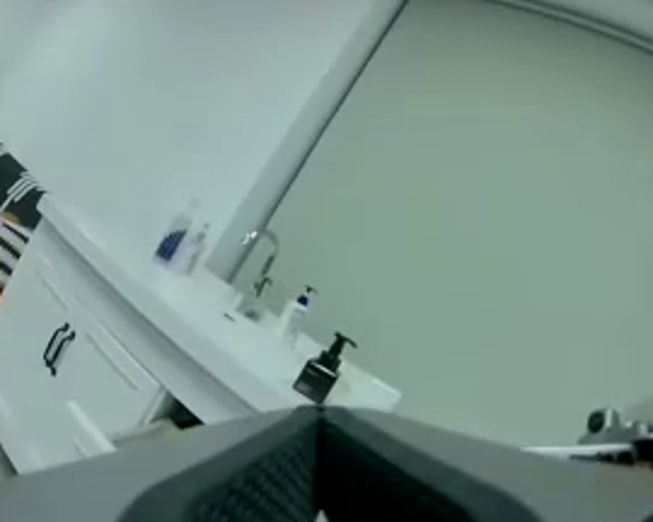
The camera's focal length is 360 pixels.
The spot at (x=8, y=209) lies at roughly 60.3 in from the camera.
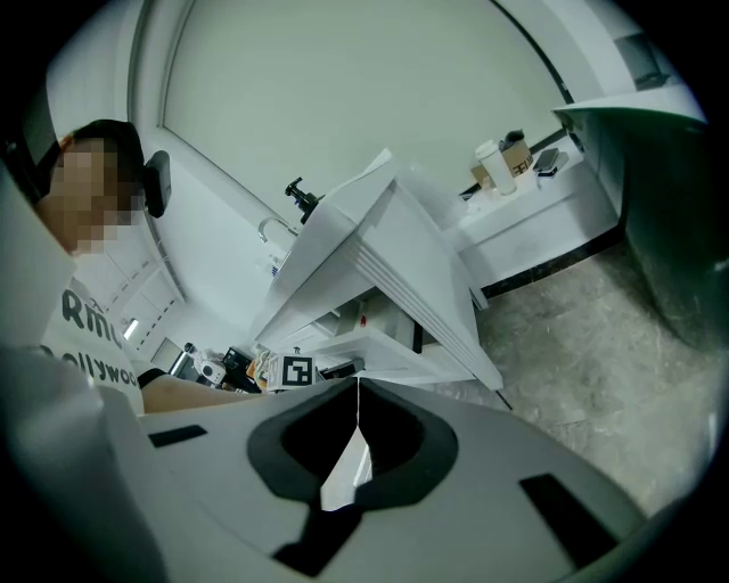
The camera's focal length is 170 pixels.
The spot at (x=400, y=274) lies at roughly 10.5 in from the camera.
